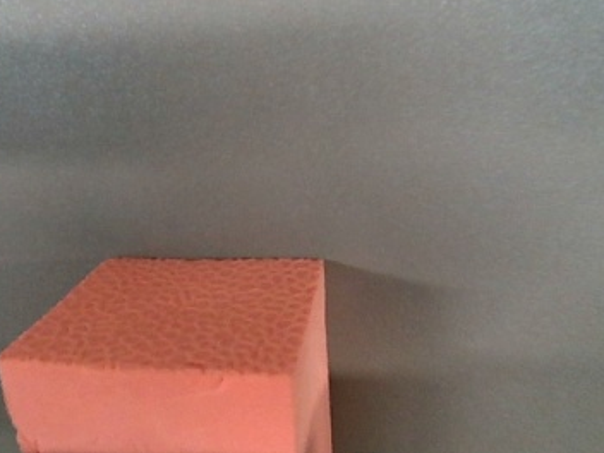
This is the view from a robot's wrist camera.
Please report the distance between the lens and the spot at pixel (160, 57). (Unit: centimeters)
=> roughly 16.1 centimeters
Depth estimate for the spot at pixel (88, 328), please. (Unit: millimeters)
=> roughly 135 millimeters
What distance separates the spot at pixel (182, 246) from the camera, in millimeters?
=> roughly 174 millimeters
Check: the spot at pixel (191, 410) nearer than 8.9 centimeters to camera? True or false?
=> false
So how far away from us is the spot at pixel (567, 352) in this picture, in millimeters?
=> roughly 170 millimeters
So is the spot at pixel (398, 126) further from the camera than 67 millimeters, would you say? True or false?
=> true
